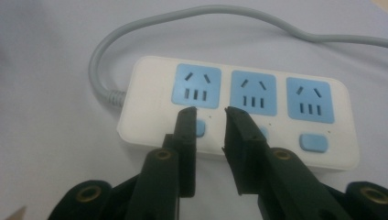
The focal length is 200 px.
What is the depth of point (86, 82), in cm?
18.0
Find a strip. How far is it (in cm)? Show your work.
Pixel: (151, 92)
Opposite edges: (125, 97), (353, 126)
Span in the image = √((353 − 125)² + (126 − 97)²) = 230 px
Actual span ≈ 16.6 cm
Distance from the camera = focal length × actual span / span in the image = 200 × 16.6 / 230 = 14.4 cm
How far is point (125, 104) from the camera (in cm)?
14.3
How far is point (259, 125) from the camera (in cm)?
14.0
